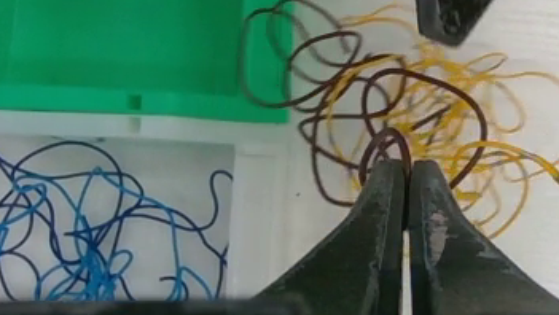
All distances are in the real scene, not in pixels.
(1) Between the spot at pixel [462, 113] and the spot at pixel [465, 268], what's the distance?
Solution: 28.4 cm
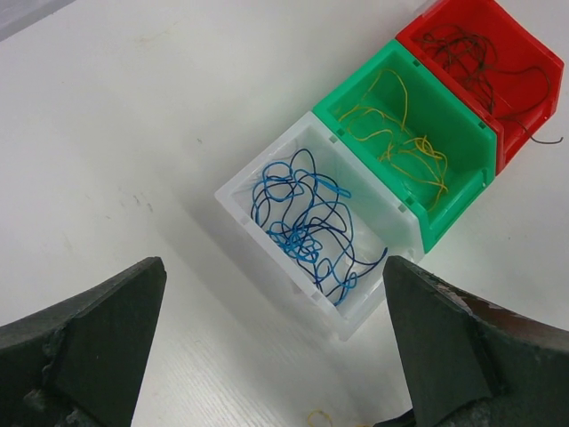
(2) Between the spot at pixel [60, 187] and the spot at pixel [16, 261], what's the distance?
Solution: 8.4 cm
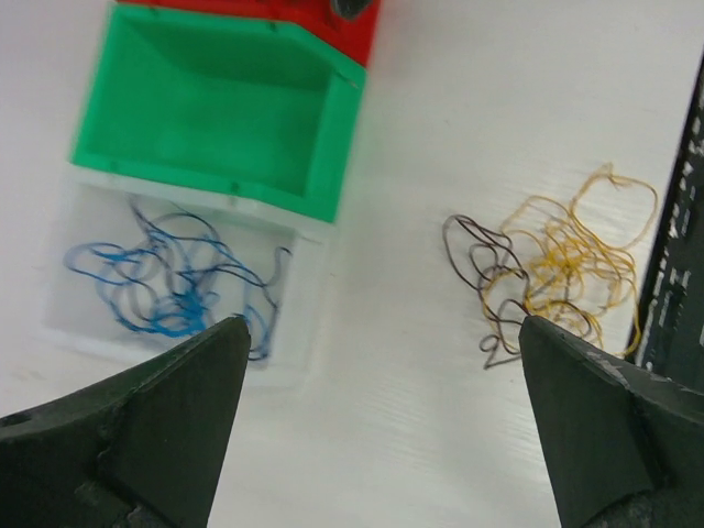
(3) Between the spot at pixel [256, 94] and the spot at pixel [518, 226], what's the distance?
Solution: 24.1 cm
